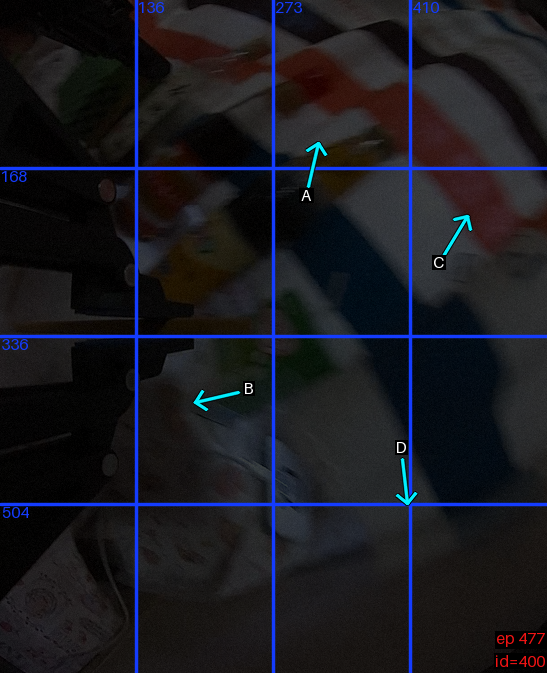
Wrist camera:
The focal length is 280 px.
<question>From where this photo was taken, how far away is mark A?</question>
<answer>Approximately 19.1 centimetres.</answer>
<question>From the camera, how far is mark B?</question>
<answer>Approximately 20.0 centimetres.</answer>
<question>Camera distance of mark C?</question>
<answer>Approximately 17.3 centimetres.</answer>
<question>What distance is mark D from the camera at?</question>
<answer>Approximately 14.1 centimetres.</answer>
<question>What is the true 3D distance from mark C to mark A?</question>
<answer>Approximately 14.1 centimetres.</answer>
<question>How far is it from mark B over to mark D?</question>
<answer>Approximately 16.9 centimetres.</answer>
